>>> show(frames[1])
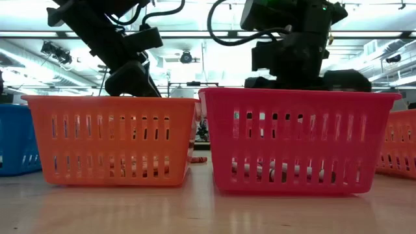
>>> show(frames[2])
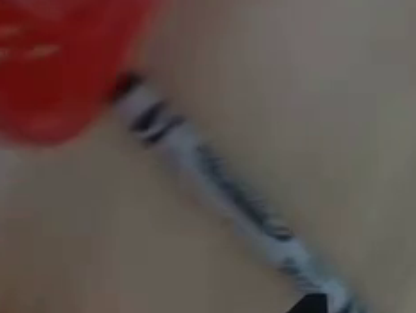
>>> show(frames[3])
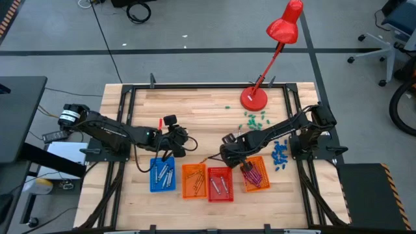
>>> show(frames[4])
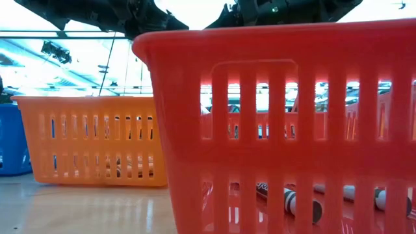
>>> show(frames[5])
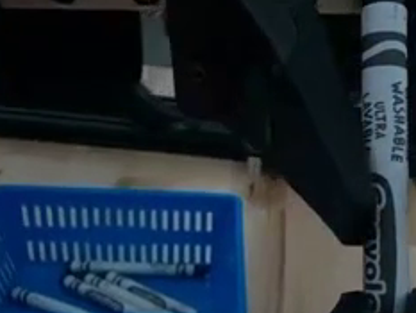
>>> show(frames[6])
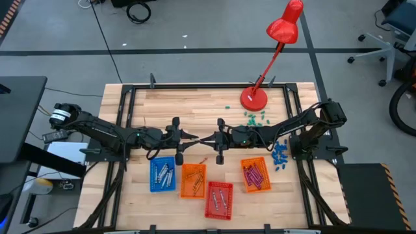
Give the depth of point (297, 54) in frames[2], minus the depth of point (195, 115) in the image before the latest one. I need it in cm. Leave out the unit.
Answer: -3.2
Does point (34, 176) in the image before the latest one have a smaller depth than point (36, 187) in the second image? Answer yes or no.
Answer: no
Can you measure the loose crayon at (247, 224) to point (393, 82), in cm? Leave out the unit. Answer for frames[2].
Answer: 4.7
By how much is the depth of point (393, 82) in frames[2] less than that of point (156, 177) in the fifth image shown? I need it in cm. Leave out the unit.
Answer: 36.9
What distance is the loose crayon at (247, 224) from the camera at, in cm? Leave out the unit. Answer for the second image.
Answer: 13.3
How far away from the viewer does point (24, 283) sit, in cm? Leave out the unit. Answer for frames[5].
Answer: 38.6
